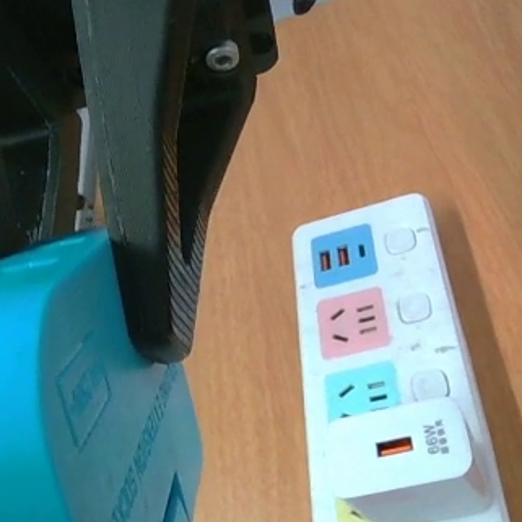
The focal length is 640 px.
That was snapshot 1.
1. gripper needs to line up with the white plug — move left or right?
right
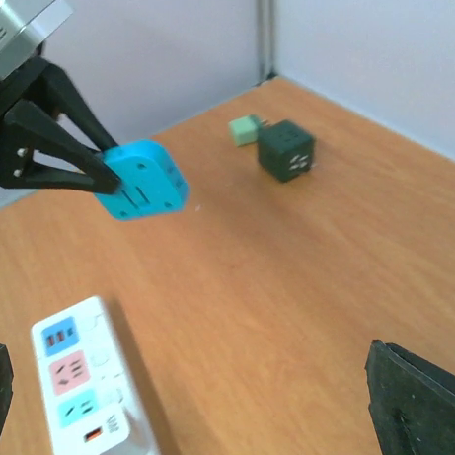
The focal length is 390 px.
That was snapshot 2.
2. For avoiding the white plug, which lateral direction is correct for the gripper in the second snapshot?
right
